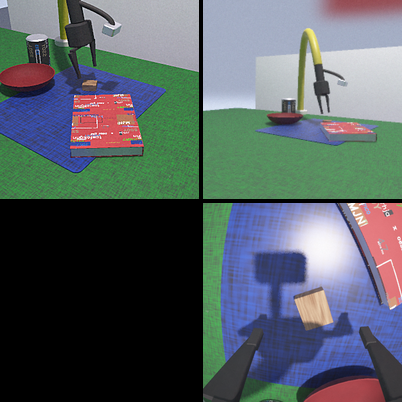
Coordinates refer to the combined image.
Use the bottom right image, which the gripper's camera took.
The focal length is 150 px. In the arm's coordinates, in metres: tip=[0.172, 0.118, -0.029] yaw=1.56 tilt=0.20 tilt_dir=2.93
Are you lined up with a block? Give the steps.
Block: at (313, 308)
Where the gripper would land: (309, 318)
Error right in the image ≈ 0.004 m
Error up in the image ≈ 0.012 m
Image right, in the arm's axes = (cos(yaw), sin(yaw)) = (cos(1.56), sin(1.56)) = (0.011, 1.000)
Image up, in the arm's axes = (-sin(yaw), cos(yaw)) = (-1.000, 0.011)
Move = error right * image right + error up * image up = 0.004 * (0.011, 1.000) + 0.012 * (-1.000, 0.011) = (-0.012, 0.004) m
New position = tip + move = (0.172, 0.118) + (-0.012, 0.004) = (0.160, 0.122) m
Distance to move = sqrt((-0.012)^2 + 0.004^2) = 0.013 m
Lined up (within 0.02 m)? 0.013 < 0.02, so yes
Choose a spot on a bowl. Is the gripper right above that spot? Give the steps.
Bowl: at (348, 392)
Where the gripper would land: (309, 318)
Error right in the image ≈ 0.071 m
Error up in the image ≈ -0.169 m
Image right, in the arm's axes = (cos(yaw), sin(yaw)) = (cos(1.56), sin(1.56)) = (0.011, 1.000)
Image up, in the arm's axes = (-sin(yaw), cos(yaw)) = (-1.000, 0.011)
Move = error right * image right + error up * image up = 0.071 * (0.011, 1.000) + (-0.169) * (-1.000, 0.011) = (0.170, 0.069) m
New position = tip + move = (0.172, 0.118) + (0.170, 0.069) = (0.342, 0.187) m
Distance to move = sqrt(0.170^2 + 0.069^2) = 0.183 m
Lined up (within 0.02 m)? 0.183 >= 0.02, so no
